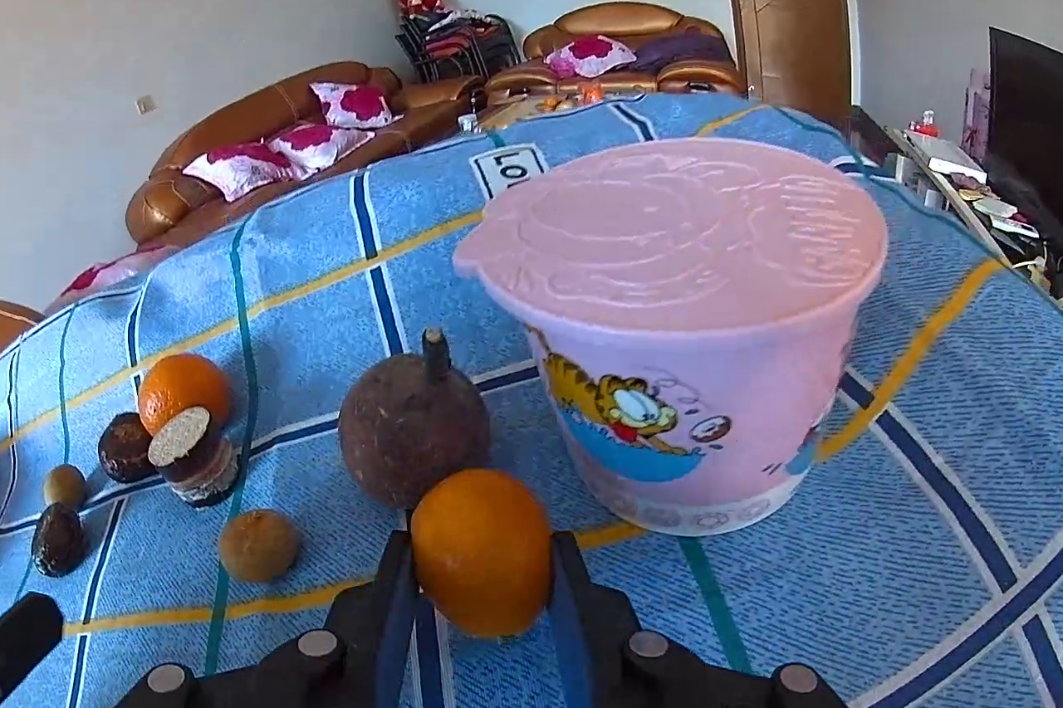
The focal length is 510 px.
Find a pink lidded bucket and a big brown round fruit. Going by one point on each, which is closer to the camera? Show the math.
Pink lidded bucket: pixel (688, 358), depth: about 8.6 cm
Big brown round fruit: pixel (413, 441), depth: about 14.4 cm
Comparison: 8.6 < 14.4
Closer to the camera: pink lidded bucket
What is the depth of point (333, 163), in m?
2.09
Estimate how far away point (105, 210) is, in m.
1.85
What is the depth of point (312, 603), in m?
0.15
